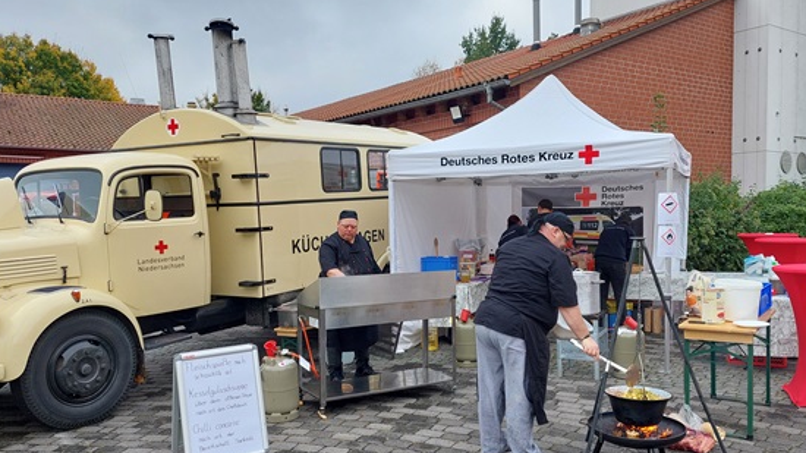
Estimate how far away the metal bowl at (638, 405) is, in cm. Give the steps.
Edge pixels: (605, 393), (671, 394)
Actual size ~ 38.6 cm
Size in pixels = sqrt((671 - 605)**2 + (394 - 393)**2) = 66 px
Focal length ~ 710 px
Distance = focal length * actual size / size in pixels = 710 * 38.6 / 66 = 415.2 cm
